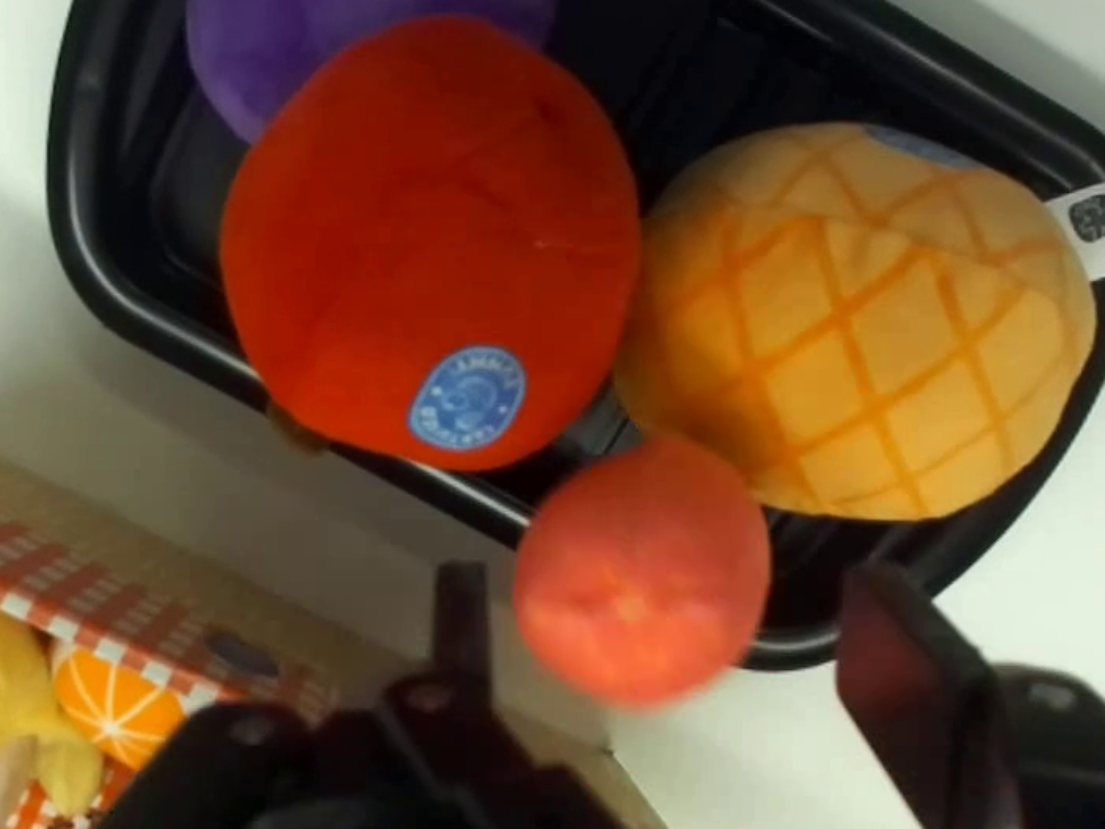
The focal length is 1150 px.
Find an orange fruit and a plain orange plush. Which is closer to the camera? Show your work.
Orange fruit: pixel (116, 704), depth ≈ 29.7 cm
Plain orange plush: pixel (430, 251), depth ≈ 18.5 cm
Compare the depths: 18.5 < 29.7
Closer: plain orange plush
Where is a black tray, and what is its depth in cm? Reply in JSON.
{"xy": [724, 40], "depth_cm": 27.5}
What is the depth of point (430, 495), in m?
0.298
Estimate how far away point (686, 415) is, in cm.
23.6
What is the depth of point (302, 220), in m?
0.189
